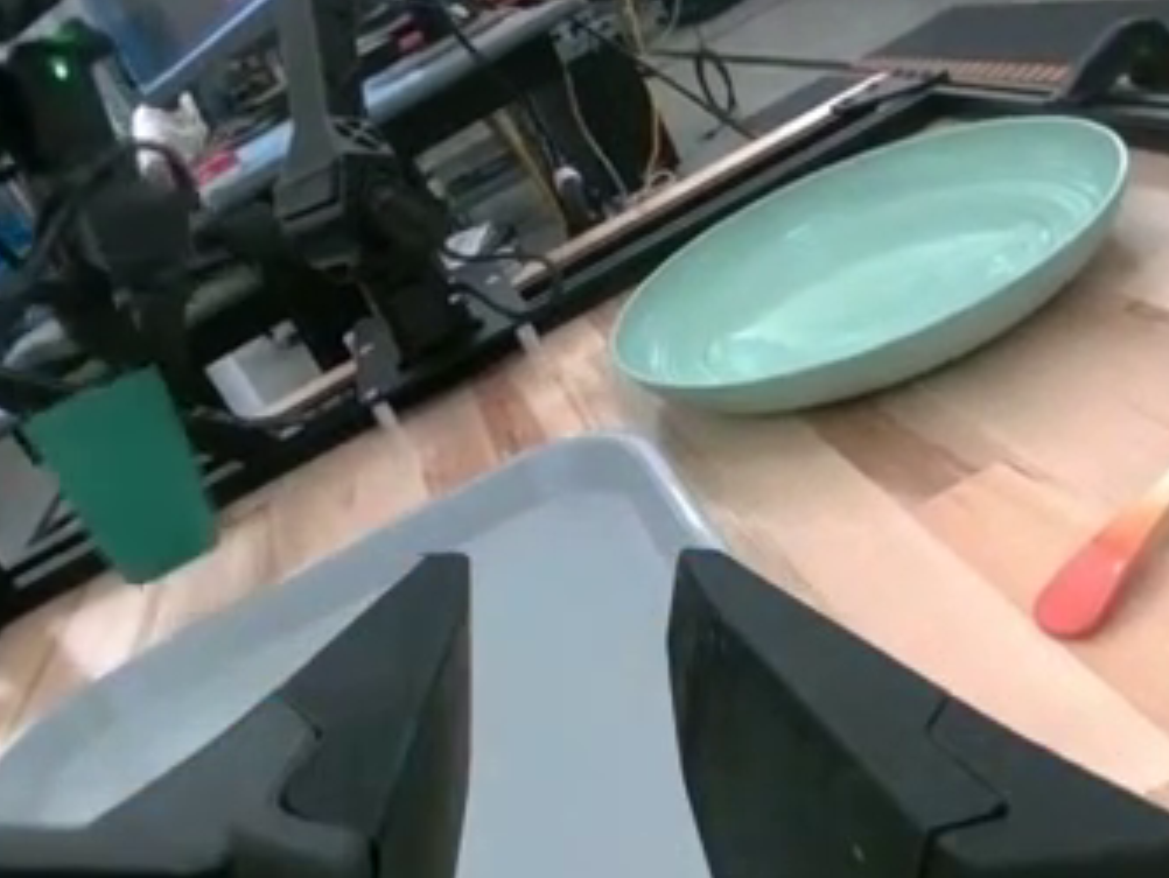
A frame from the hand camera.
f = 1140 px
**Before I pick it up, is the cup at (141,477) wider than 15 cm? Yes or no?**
no

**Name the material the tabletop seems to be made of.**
Wood

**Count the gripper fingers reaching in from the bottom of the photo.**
Two

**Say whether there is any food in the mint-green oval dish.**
No, it's empty.

